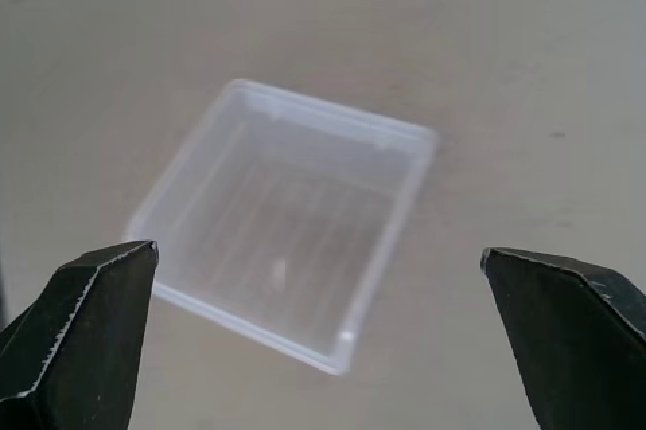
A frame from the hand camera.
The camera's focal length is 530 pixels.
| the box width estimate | 0.126 metres |
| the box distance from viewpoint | 0.264 metres |
